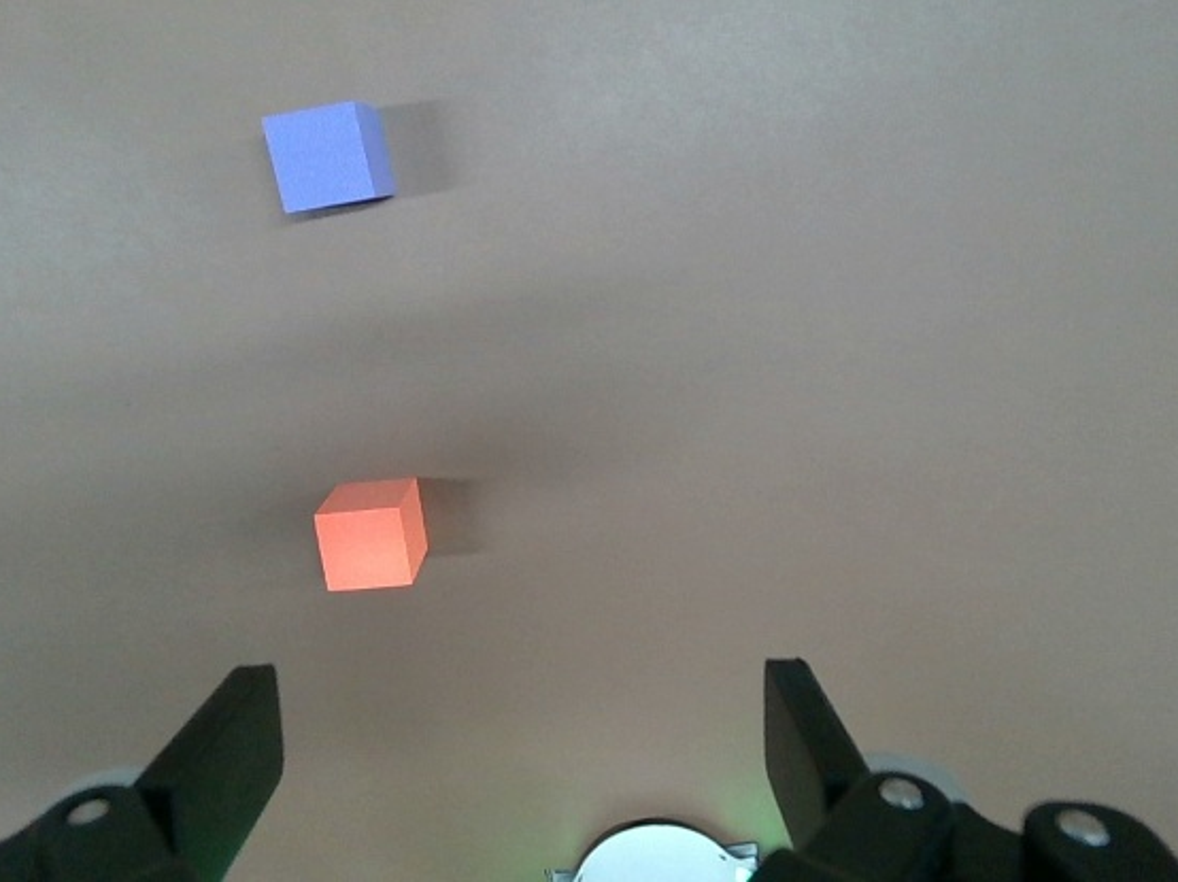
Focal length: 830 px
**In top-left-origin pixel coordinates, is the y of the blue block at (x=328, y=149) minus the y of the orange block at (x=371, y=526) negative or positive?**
negative

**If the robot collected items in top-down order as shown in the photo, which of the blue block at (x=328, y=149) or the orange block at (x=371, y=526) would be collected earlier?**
the blue block

